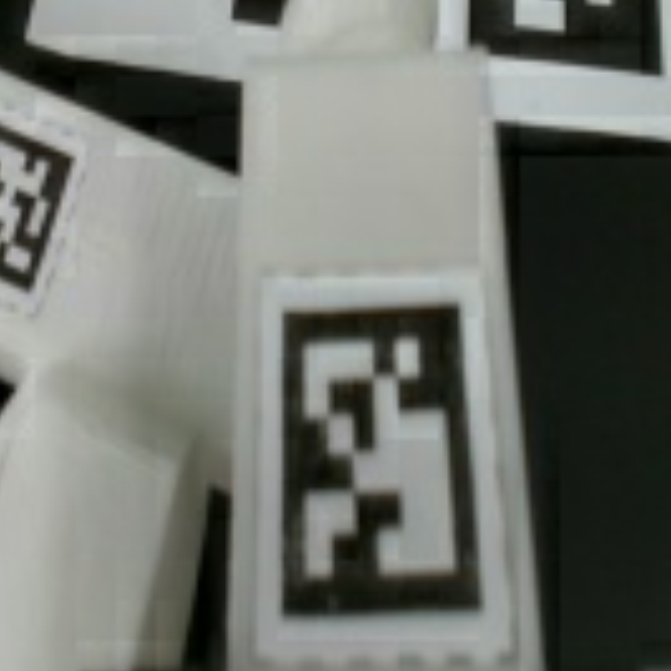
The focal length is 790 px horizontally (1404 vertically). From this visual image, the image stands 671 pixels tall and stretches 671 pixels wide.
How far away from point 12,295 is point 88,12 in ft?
0.211

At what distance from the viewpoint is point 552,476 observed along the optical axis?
170 mm

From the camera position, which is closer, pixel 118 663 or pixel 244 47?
pixel 118 663

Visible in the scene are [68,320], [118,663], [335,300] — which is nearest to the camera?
[335,300]

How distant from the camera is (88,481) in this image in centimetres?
14.0

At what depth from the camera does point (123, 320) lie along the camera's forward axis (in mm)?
159

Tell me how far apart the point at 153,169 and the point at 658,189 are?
4.61 inches

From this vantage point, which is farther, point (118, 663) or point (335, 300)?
point (118, 663)

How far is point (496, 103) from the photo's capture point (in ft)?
0.650

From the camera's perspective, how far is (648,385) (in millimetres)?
176

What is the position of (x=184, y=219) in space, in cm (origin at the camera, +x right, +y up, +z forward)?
(-3.1, 1.4, 16.5)

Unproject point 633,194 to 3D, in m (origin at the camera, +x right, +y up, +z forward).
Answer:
(0.071, 0.019, 0.190)

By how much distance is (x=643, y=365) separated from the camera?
0.582 ft

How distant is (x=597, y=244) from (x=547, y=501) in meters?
0.040

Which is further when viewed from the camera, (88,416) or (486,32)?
(486,32)

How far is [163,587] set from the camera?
0.462 feet

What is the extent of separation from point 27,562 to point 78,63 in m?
0.093

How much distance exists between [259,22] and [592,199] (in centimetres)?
8.7

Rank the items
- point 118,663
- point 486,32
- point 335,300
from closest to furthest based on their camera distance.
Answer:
point 335,300 → point 118,663 → point 486,32

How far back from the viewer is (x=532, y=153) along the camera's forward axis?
0.635ft

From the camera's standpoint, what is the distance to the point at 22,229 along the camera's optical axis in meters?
0.166

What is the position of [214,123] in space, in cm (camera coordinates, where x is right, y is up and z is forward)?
(-3.0, 3.0, 19.8)

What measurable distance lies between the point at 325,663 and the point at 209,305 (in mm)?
95
